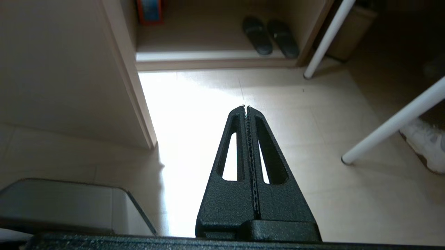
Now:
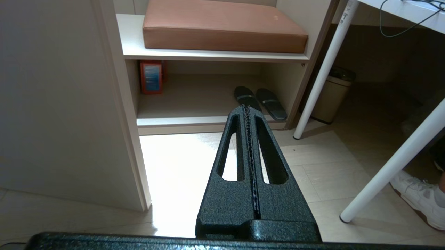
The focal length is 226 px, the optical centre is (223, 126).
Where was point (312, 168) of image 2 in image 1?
[320, 110]
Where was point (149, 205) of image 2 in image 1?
[155, 143]
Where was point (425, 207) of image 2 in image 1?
[427, 152]
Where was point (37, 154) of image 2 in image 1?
[35, 93]
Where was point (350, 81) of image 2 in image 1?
[377, 11]
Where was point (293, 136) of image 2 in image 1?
[304, 75]
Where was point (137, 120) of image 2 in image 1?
[137, 55]
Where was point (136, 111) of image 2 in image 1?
[135, 45]
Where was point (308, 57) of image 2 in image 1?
out of view
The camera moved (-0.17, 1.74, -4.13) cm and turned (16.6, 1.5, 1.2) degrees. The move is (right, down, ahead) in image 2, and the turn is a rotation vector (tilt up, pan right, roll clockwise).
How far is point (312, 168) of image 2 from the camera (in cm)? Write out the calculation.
Same point in image 1: (320, 110)
Lens distortion: small
Corrected for the turn = (320, 110) rotated by (-16.6, -1.5, -1.2) degrees = (315, 174)
Shift in y = 174 - 168 = 6 px, too small to triangulate
Estimated depth ≈ 106.7 cm
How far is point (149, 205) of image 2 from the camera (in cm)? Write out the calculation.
Same point in image 1: (155, 143)
Lens distortion: small
Corrected for the turn = (155, 143) rotated by (-16.6, -1.5, -1.2) degrees = (145, 214)
Shift in y = 214 - 205 = 9 px, too small to triangulate
Estimated depth ≈ 84.1 cm
